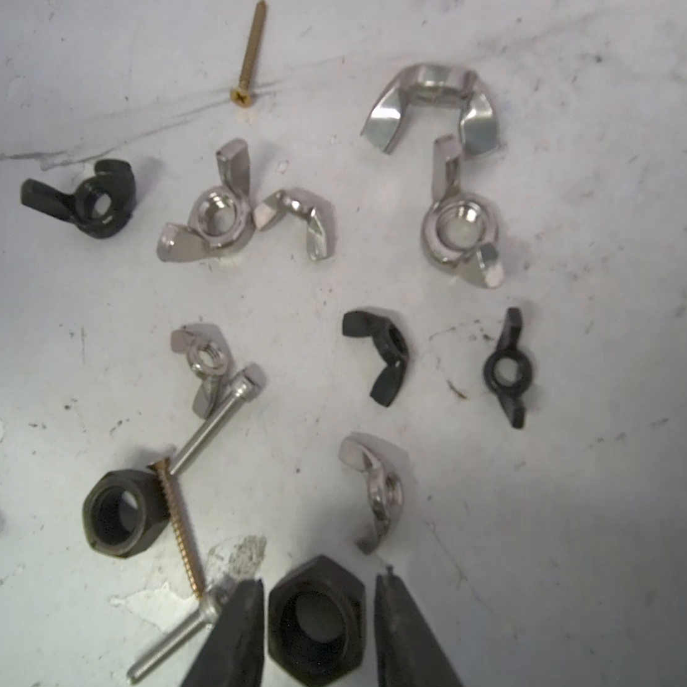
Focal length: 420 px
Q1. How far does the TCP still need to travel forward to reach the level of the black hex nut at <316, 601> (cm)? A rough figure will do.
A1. In the pointing direction, the distance still to close between the jaws and the black hex nut at <316, 601> is 1 centimeter.

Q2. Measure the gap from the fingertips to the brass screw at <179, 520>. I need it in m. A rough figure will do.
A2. From the end effector fingertips to the brass screw at <179, 520> it is 0.05 meters.

